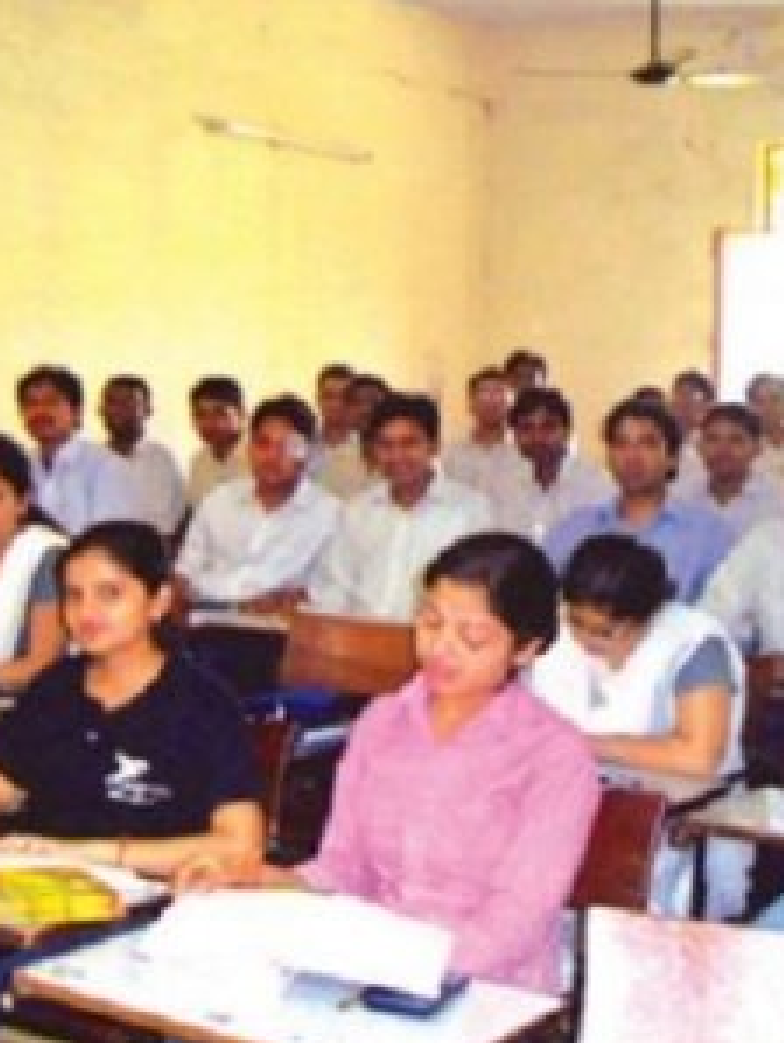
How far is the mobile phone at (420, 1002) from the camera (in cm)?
227.7
